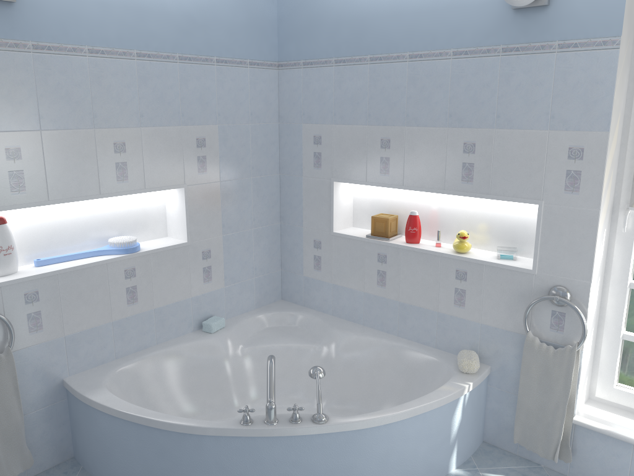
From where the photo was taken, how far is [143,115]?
2.86 m

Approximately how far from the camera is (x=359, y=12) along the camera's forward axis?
3.04 metres

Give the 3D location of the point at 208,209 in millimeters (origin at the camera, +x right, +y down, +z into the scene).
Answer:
(-644, -172, 3271)

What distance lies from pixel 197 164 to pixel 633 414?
2595 mm

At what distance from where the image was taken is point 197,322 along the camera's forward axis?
334 cm

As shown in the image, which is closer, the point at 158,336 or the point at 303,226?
the point at 158,336

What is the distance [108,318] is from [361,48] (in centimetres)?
201

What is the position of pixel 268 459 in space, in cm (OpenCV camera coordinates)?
(-21, 96, 237)

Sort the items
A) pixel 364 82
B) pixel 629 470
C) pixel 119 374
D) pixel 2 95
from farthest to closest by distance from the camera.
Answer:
1. pixel 364 82
2. pixel 119 374
3. pixel 629 470
4. pixel 2 95

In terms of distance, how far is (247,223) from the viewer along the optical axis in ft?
11.6

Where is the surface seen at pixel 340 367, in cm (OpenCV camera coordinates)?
(14, 76, 324)

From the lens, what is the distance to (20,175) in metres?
2.45

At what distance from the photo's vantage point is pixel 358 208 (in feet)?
11.6

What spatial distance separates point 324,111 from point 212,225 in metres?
0.96

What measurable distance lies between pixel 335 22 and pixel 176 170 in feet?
4.08

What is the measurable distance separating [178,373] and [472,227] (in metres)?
1.84

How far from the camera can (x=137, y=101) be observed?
282 cm

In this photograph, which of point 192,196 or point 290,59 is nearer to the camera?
point 192,196

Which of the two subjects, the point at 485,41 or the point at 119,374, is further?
the point at 119,374

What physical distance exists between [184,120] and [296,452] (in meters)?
1.84

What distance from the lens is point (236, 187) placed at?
341cm

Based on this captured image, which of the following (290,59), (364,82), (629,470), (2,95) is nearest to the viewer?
(2,95)

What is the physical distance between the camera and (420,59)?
2844mm
